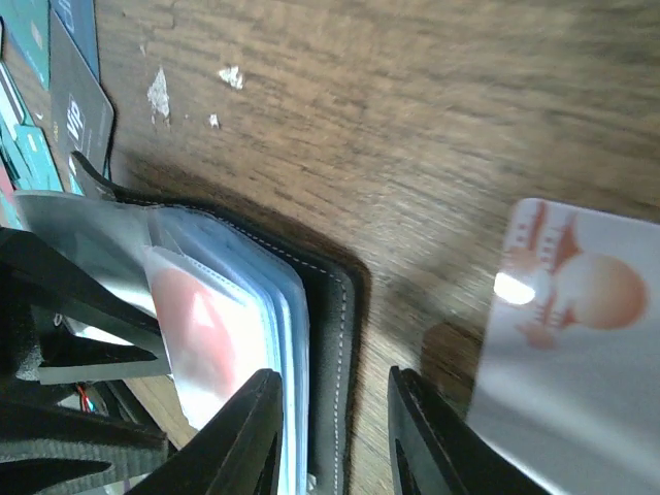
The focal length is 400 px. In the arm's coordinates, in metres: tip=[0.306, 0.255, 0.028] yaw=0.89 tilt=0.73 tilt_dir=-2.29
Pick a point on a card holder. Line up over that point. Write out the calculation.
Card holder: at (333, 281)
Spot straight below the gripper: (374, 360)
Gap right in the image: about -0.010 m
Gap up in the image: about 0.022 m
Image right, in the arm's axes = (cos(yaw), sin(yaw)) = (cos(0.89), sin(0.89)) = (0.629, 0.777)
Image up, in the arm's axes = (-sin(yaw), cos(yaw)) = (-0.777, 0.629)
Move = gap right * image right + gap up * image up = -0.010 * (0.629, 0.777) + 0.022 * (-0.777, 0.629) = (-0.023, 0.006) m
Target = tip + move = (0.306, 0.255) + (-0.023, 0.006) = (0.283, 0.261) m
Distance to move = sqrt((-0.023)^2 + 0.006^2) = 0.024 m
Already lined up (within 0.02 m)? 0.024 >= 0.02, so no
